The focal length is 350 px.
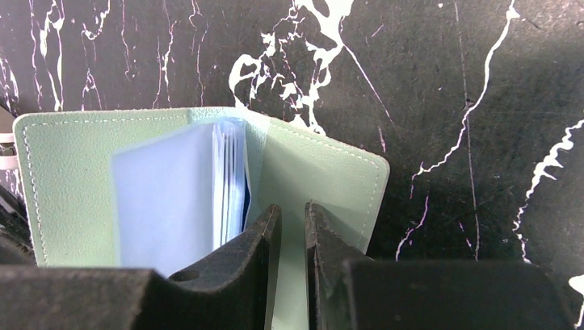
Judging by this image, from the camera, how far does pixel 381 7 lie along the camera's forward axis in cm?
11.8

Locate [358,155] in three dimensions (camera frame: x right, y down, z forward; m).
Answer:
(0.026, -0.004, 0.135)

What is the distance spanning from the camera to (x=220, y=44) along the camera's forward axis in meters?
0.167

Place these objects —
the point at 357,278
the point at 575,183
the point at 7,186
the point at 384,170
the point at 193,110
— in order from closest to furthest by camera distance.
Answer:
the point at 357,278, the point at 575,183, the point at 384,170, the point at 193,110, the point at 7,186

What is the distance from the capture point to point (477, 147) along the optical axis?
0.356ft

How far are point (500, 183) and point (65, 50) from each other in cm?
29.5

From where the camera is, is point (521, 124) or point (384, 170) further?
point (384, 170)

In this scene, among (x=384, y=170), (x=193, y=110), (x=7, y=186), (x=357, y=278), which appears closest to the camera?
(x=357, y=278)

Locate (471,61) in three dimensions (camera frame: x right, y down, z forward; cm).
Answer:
(5.5, -3.2, 10.5)

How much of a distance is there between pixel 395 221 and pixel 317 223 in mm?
36

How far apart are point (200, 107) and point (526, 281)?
0.511 feet

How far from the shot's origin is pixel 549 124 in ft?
0.314

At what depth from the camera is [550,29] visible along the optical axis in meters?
0.091

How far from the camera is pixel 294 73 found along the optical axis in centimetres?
14.6

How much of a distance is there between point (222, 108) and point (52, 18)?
0.186m

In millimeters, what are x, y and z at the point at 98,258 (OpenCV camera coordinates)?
(-76, 37, 140)

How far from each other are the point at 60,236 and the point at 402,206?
0.417 ft

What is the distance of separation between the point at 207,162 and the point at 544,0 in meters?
0.135

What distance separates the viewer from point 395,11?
11.5cm

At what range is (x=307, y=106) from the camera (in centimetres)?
14.5

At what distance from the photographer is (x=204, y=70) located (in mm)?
178

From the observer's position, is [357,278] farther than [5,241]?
No

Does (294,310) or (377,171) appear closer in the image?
(377,171)
